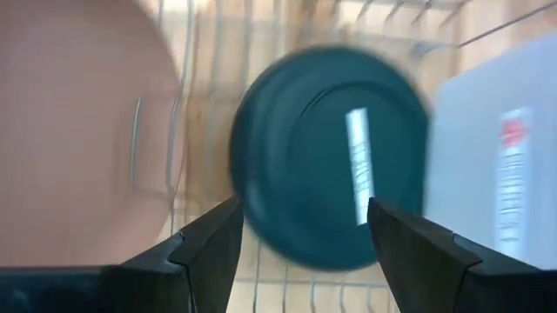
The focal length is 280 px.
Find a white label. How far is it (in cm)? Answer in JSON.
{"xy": [357, 116], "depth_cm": 22.0}
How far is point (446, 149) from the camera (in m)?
0.216
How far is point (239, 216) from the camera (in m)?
0.096
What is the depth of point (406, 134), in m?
0.230
